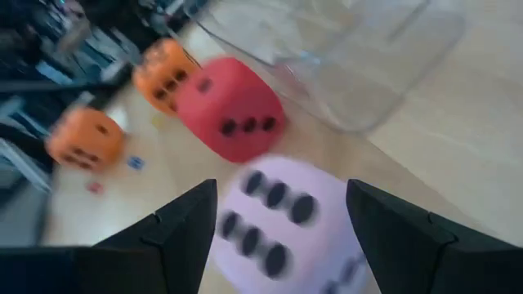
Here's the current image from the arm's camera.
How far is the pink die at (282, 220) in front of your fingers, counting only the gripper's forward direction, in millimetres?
22 mm
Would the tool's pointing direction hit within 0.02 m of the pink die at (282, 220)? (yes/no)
no
